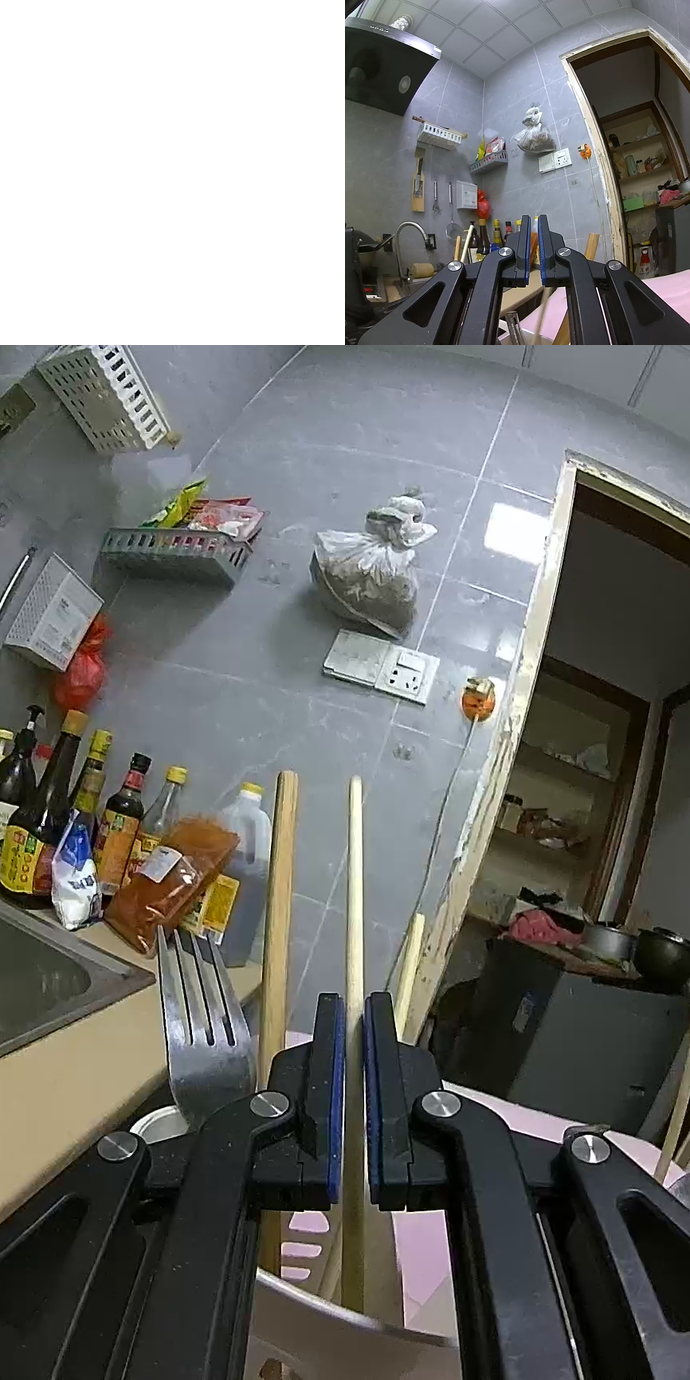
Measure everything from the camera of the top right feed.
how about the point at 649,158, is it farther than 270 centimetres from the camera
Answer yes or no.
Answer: no
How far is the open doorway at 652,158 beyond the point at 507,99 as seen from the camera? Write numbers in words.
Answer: thirty-one centimetres
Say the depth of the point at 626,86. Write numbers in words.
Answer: one hundred forty-three centimetres
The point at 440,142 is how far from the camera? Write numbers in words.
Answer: eighty-five centimetres
